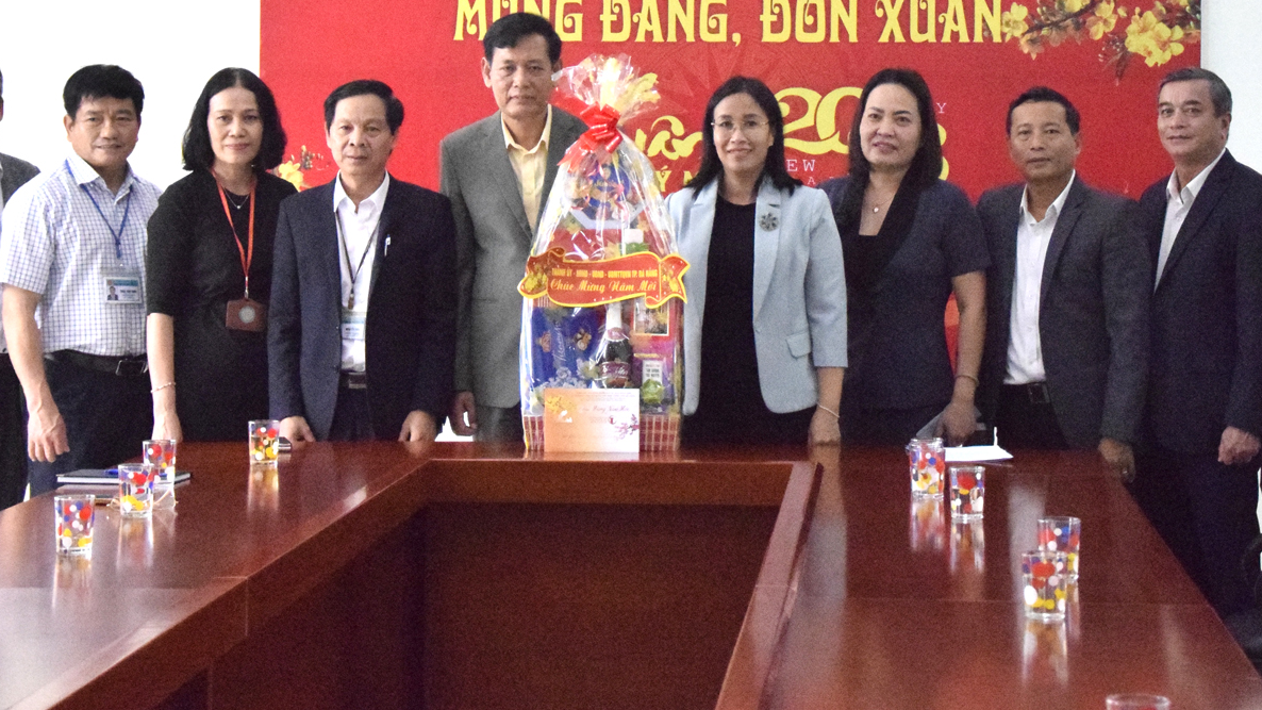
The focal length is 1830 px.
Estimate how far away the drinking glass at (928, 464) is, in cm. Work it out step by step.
Edges: (927, 438), (933, 499)
Real size ≈ 10.7 cm
Apparent size = √((933 − 927)² + (499 − 438)²) = 61 px
Distance = focal length × real size ÷ apparent size = 1830 × 10.7 ÷ 61 = 321.0 cm
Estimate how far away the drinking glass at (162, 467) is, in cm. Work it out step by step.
Edges: (158, 439), (165, 506)
Real size ≈ 11.8 cm
Apparent size = √((165 − 158)² + (506 − 439)²) = 67 px
Distance = focal length × real size ÷ apparent size = 1830 × 11.8 ÷ 67 = 322.3 cm
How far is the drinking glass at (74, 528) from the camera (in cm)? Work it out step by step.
Edges: (74, 494), (74, 555)
Real size ≈ 9.1 cm
Apparent size = 555 − 494 = 61 px
Distance = focal length × real size ÷ apparent size = 1830 × 9.1 ÷ 61 = 273.0 cm
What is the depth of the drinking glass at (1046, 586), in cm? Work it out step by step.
Edges: (1043, 550), (1043, 622)
Real size ≈ 9.5 cm
Apparent size = 622 − 550 = 72 px
Distance = focal length × real size ÷ apparent size = 1830 × 9.5 ÷ 72 = 241.5 cm
